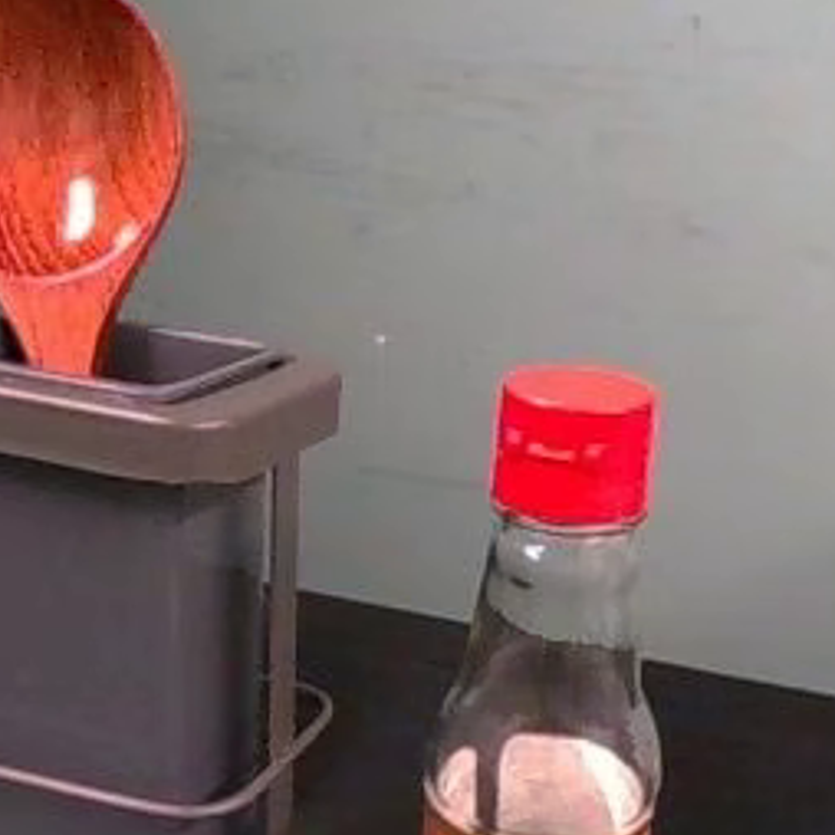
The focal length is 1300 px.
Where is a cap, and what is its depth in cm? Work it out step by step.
Location: (576, 442)
Opposite edges: (567, 530), (580, 367)
Span in the image = √((580 − 567)² + (530 − 367)²) = 164 px
Physical span ≈ 3.1 cm
Depth = focal length × physical span ÷ span in the image = 1300 × 3.1 ÷ 164 = 24.6 cm
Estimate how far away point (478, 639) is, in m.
0.25
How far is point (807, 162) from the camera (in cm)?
75.3
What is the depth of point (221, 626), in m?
0.27
